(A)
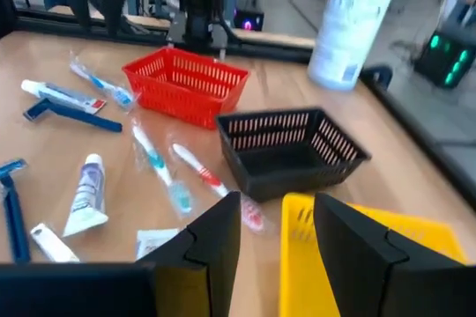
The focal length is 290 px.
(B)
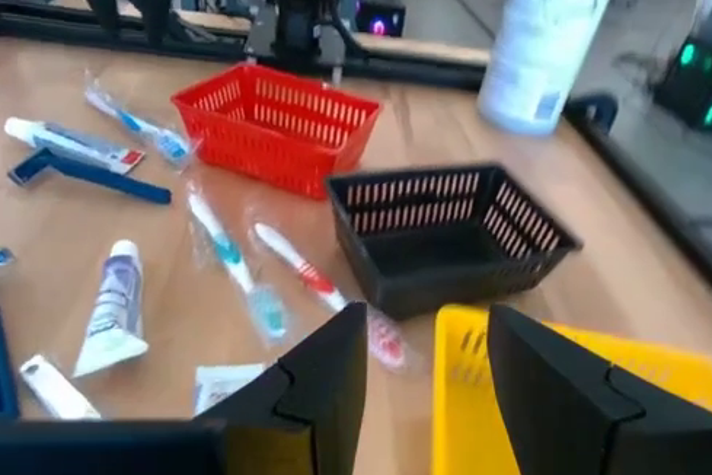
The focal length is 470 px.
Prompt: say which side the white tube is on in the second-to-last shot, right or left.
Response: left

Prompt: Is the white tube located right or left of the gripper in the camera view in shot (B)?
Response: left

